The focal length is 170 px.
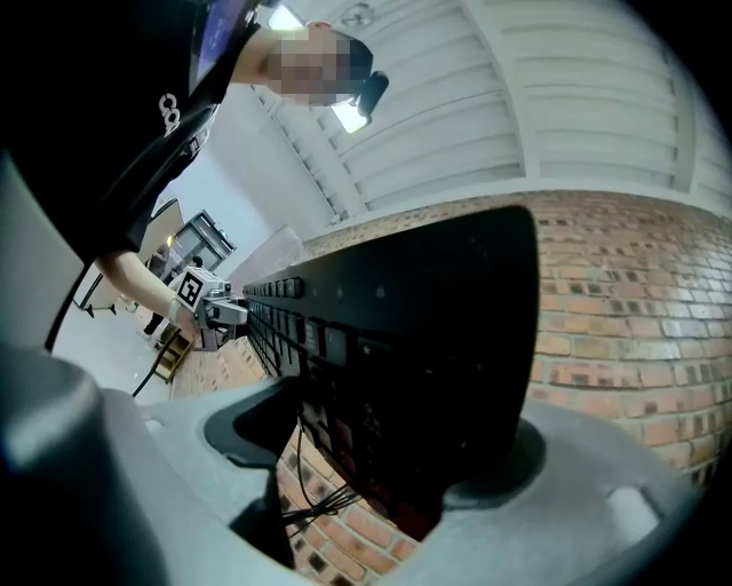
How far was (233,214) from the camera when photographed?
407.1 cm

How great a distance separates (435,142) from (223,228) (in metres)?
5.890

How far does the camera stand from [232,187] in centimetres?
362.0

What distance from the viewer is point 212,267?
4266 mm

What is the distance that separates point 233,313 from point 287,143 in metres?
2.260

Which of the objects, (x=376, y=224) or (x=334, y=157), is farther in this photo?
(x=334, y=157)

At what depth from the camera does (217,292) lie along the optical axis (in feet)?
0.882

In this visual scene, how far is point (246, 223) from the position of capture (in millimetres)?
4373

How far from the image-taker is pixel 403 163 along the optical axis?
131.2cm

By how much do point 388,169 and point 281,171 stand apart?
3.788 ft

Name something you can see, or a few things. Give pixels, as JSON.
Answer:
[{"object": "cable", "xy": [317, 509]}]

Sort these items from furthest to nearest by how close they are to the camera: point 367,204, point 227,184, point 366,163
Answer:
point 227,184 > point 367,204 > point 366,163

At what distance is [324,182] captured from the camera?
1.798 m

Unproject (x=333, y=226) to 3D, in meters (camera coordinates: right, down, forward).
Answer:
(-0.400, -0.784, 1.879)

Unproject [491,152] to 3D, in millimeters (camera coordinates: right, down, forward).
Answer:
(940, -1086, 930)

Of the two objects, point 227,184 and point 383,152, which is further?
point 227,184

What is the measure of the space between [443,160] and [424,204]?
0.505 metres

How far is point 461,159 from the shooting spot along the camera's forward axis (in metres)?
1.083
